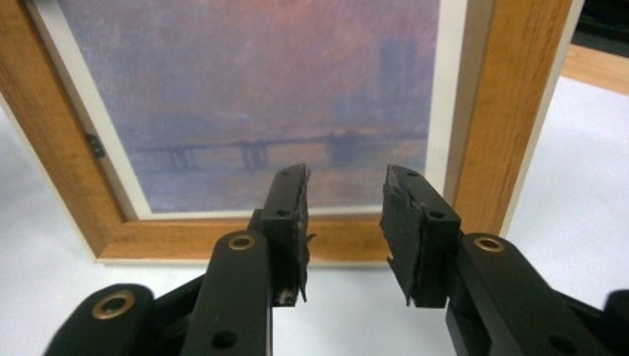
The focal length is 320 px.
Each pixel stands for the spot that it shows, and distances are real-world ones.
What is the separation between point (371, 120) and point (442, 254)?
0.297 feet

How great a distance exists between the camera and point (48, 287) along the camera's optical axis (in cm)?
20.8

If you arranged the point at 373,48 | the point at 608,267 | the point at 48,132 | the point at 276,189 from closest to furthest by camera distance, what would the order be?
1. the point at 276,189
2. the point at 373,48
3. the point at 48,132
4. the point at 608,267

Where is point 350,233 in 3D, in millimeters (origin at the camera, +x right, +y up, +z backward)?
(22, -33, -190)

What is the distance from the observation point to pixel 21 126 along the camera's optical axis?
161mm

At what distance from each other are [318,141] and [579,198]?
0.617 feet

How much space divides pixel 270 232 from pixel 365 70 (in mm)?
98

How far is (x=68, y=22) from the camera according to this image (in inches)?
5.50

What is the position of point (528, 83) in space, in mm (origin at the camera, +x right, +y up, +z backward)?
(87, 38, -129)

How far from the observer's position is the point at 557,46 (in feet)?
0.400

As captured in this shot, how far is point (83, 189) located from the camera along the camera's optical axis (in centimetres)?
18.3

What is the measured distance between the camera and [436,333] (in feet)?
0.572

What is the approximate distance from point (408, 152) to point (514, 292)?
11.1cm

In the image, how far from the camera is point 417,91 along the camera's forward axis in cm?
14.5

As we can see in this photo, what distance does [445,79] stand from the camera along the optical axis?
0.140 meters

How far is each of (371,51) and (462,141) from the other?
59mm

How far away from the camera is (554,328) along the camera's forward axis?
5.0 cm

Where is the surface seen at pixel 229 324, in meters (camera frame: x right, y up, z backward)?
(-0.013, -0.022, -0.049)

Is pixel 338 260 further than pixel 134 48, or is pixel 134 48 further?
pixel 338 260

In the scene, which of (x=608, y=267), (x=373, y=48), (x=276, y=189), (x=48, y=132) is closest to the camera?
(x=276, y=189)

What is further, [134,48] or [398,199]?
[134,48]

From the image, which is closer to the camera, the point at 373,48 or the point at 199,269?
the point at 373,48
